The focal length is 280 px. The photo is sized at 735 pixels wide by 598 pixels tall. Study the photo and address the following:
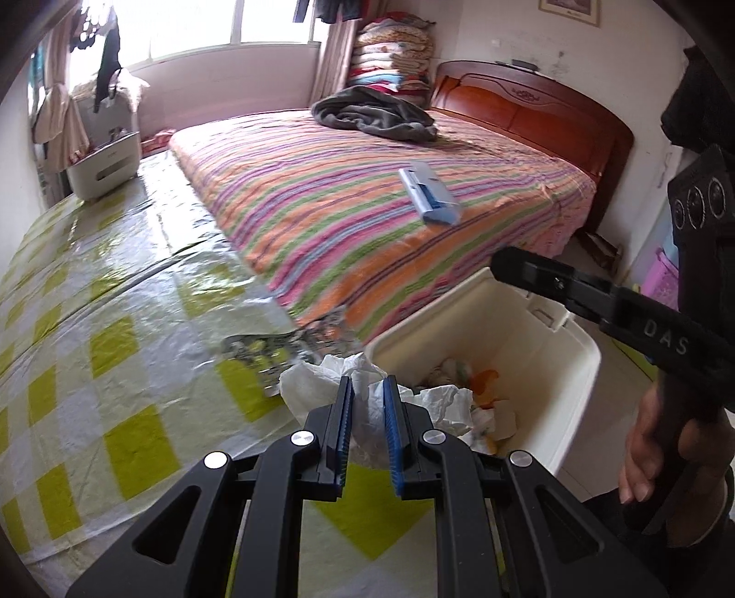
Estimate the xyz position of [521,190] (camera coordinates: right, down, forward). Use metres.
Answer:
(0.390, -0.309, 0.589)

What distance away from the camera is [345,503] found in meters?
0.13

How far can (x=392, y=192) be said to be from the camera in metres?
0.39

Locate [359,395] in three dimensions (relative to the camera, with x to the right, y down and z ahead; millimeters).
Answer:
(-4, 38, 123)

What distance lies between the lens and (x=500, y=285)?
29.4 cm

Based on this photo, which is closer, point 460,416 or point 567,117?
point 460,416

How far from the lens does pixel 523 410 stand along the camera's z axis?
1.037 feet

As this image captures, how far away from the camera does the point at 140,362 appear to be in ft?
0.56

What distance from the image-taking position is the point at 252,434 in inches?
5.98

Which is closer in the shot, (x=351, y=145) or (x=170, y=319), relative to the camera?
(x=170, y=319)

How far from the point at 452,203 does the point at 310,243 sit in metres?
0.18

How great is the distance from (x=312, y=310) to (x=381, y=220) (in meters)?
0.15

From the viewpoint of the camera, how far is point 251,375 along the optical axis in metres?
0.18

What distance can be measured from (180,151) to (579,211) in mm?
1702

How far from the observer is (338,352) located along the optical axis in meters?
0.20

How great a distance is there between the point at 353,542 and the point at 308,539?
0.03 m

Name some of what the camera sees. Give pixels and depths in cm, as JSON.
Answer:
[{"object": "crumpled white tissue", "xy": [312, 386], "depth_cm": 12.3}, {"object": "cream plastic bin", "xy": [584, 349], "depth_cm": 23.5}, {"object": "striped bed", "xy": [367, 207], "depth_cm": 35.3}, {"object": "grey blanket", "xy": [372, 112], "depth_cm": 73.8}, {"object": "patterned scrap", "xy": [257, 345], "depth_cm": 19.6}, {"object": "blue-white folded packet", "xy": [429, 193], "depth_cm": 34.1}]

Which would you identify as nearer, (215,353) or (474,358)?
(215,353)
